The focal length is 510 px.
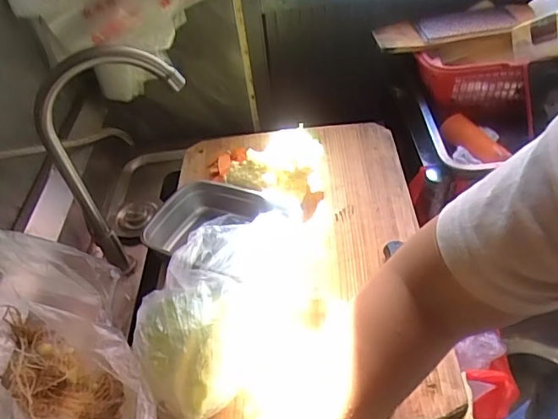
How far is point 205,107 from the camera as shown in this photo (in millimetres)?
908

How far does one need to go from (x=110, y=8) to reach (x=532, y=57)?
61.0 cm

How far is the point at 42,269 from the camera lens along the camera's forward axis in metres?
0.49

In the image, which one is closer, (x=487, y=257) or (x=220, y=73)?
(x=487, y=257)

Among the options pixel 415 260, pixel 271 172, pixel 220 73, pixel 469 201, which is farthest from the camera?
pixel 220 73

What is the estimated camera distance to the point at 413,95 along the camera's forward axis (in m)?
0.96

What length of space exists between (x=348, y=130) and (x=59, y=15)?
0.45m

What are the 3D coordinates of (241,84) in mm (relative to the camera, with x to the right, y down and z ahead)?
(-64, -215, 874)

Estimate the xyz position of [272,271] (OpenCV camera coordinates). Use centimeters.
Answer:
(-0.7, 7.0, 57.3)

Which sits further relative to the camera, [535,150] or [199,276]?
[199,276]

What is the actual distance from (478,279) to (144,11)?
0.61 m

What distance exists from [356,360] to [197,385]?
0.18m

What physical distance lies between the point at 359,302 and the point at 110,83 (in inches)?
24.16

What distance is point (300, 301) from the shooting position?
0.56 meters

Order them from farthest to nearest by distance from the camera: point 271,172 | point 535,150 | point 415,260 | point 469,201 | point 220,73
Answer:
point 220,73
point 271,172
point 415,260
point 469,201
point 535,150

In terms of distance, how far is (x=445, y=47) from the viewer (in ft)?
2.68

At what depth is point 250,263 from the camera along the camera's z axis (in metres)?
0.57

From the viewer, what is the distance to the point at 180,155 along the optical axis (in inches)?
33.64

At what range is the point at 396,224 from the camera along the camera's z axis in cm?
66.1

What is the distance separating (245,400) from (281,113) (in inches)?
26.94

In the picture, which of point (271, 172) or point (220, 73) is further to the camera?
point (220, 73)

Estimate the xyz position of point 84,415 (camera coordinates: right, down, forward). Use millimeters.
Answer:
(-195, 206, 509)

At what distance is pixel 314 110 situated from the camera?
3.233ft
